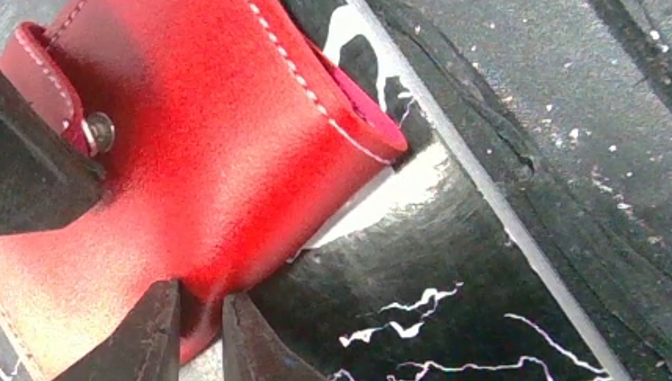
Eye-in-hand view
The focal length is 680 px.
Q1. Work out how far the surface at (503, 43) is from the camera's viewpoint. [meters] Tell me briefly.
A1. Looks like 0.138 metres.

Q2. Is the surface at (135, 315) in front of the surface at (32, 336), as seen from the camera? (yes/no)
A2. yes

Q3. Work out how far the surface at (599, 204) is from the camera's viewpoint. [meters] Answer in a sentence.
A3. It's about 0.134 metres away.

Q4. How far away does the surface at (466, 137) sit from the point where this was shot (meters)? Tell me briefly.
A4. Around 0.142 metres.

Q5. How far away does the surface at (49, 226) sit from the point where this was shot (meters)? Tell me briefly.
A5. Approximately 0.130 metres.

